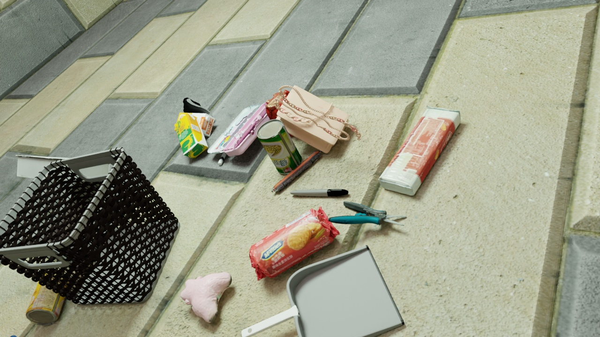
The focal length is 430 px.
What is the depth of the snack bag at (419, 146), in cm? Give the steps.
Edges: (448, 109), (393, 191)
True span ≈ 20.4 cm
Apparent span = √((448 − 393)² + (191 − 109)²) = 99 px
Depth = focal length × true span / apparent span = 430 × 20.4 / 99 = 88.6 cm
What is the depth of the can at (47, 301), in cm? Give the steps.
Edges: (52, 290), (38, 324)
True span ≈ 8.4 cm
Apparent span = √((52 − 38)² + (324 − 290)²) = 37 px
Depth = focal length × true span / apparent span = 430 × 8.4 / 37 = 97.6 cm
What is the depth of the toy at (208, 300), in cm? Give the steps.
Edges: (227, 272), (204, 320)
True span ≈ 10.3 cm
Apparent span = √((227 − 204)² + (320 − 272)²) = 53 px
Depth = focal length × true span / apparent span = 430 × 10.3 / 53 = 83.6 cm
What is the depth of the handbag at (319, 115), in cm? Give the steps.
Edges: (277, 92), (359, 139)
True span ≈ 21.3 cm
Apparent span = √((359 − 277)² + (139 − 92)²) = 95 px
Depth = focal length × true span / apparent span = 430 × 21.3 / 95 = 96.4 cm
